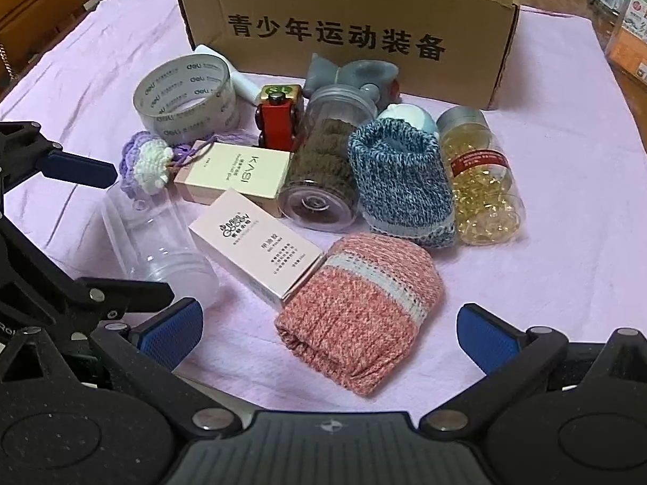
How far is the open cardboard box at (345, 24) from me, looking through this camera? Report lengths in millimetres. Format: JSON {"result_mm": 293}
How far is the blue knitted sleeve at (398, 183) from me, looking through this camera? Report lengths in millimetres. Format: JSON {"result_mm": 209}
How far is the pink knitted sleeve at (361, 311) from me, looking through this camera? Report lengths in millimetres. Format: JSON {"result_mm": 197}
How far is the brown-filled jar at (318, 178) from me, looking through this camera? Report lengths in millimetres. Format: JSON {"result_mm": 238}
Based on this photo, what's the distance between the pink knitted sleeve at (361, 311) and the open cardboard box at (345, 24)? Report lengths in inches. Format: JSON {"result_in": 8.8}
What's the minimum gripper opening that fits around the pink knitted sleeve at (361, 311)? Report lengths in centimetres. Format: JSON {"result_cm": 8.9}
